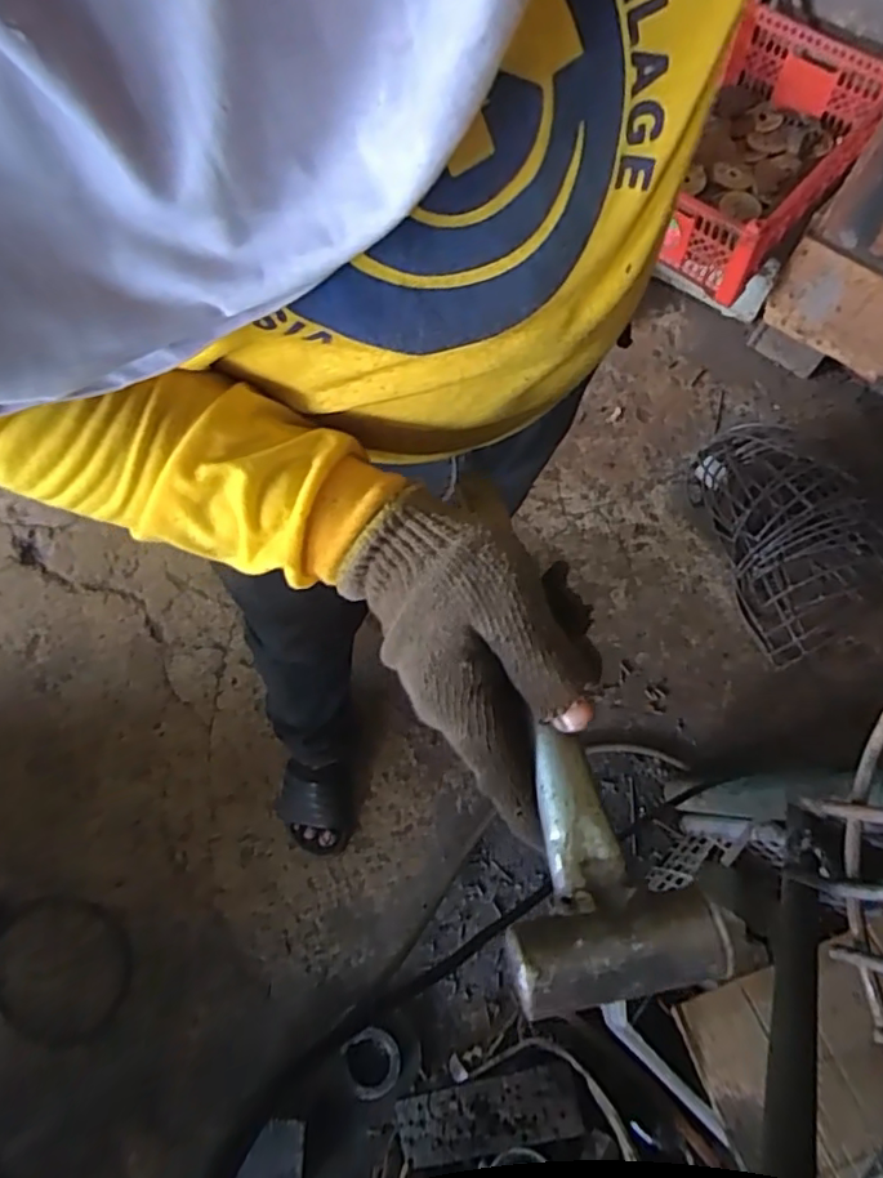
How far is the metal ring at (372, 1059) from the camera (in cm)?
98.4
